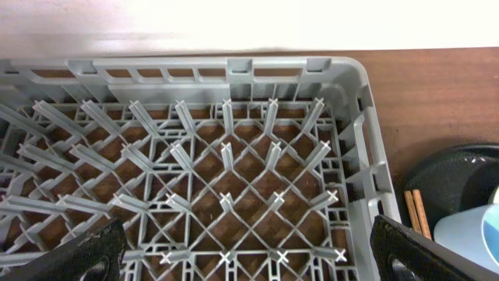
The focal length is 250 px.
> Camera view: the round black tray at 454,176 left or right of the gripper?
Right, no doubt.
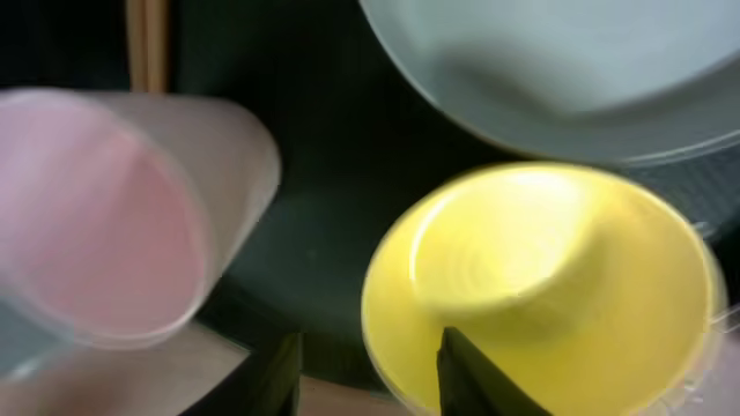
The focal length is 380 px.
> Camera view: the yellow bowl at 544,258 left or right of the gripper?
Right, no doubt.
